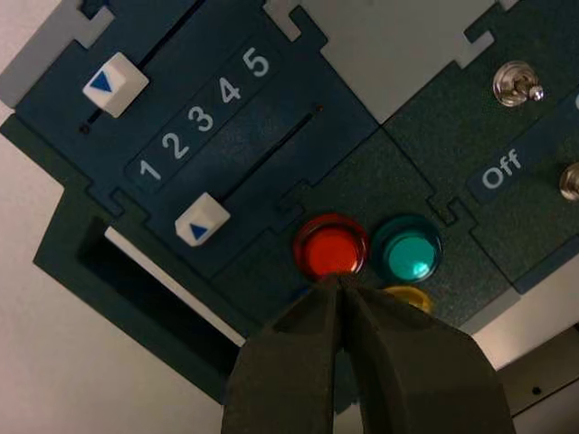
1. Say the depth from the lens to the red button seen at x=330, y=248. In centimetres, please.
16.4 centimetres.
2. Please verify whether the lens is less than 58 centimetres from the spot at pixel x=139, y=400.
Yes.
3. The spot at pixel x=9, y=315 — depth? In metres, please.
0.285 metres.
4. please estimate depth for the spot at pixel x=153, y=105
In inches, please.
6.0 inches.
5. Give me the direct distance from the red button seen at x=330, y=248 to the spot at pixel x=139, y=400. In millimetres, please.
238 millimetres.
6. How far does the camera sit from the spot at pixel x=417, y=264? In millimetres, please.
165 millimetres.
